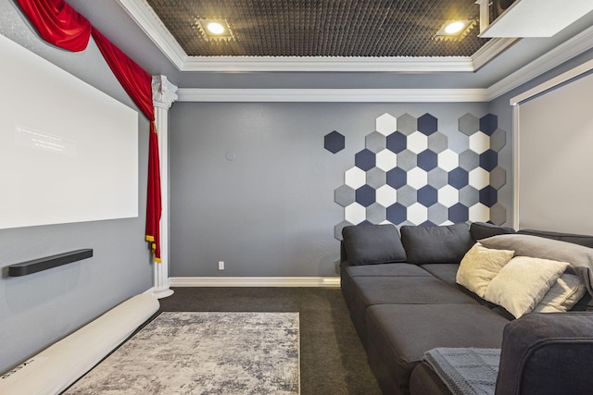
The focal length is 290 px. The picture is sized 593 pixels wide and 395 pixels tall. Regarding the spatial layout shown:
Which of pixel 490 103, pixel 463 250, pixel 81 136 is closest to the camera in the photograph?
pixel 81 136

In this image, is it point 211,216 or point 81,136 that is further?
point 211,216

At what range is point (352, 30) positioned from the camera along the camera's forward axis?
2.61 metres

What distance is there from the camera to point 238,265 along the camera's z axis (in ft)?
12.4

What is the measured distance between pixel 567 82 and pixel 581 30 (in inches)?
16.8

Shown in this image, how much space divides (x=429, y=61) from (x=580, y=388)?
3.28 m

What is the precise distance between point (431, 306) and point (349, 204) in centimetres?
209

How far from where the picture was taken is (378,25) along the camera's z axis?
2551 millimetres

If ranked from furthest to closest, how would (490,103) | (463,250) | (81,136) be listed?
(490,103), (463,250), (81,136)

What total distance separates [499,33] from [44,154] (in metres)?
3.37

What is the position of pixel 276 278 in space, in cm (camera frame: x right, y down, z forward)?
(-26, 105, 375)

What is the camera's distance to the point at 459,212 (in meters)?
3.82

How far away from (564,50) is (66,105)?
415 centimetres

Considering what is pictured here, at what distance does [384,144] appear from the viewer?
383 centimetres

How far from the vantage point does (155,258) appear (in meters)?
3.33

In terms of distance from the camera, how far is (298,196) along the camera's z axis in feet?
12.5

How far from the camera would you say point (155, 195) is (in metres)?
3.26

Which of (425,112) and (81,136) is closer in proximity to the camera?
(81,136)

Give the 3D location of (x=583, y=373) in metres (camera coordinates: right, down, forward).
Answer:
(0.63, 0.39, 0.64)

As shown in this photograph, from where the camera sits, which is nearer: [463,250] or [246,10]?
[246,10]

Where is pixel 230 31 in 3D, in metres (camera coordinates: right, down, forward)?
(-0.61, -1.53, 2.67)

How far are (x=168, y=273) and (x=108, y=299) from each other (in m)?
1.10

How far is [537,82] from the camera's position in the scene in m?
2.99
